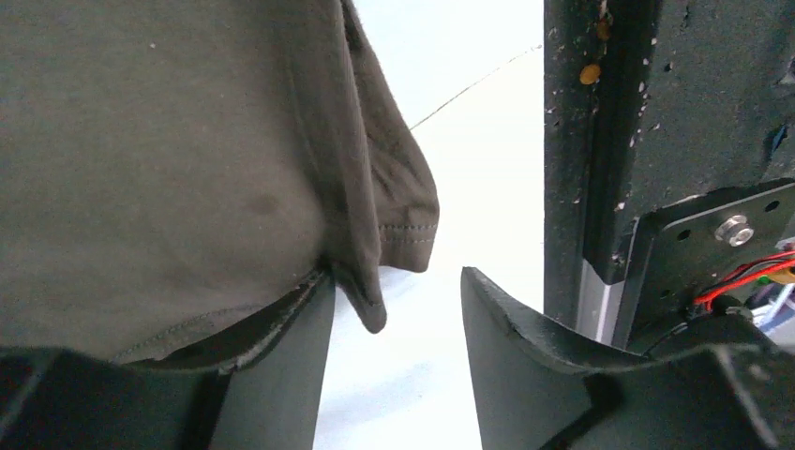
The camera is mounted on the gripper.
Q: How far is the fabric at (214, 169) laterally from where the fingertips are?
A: 5.1 cm to the left
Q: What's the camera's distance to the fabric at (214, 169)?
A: 11.4 cm
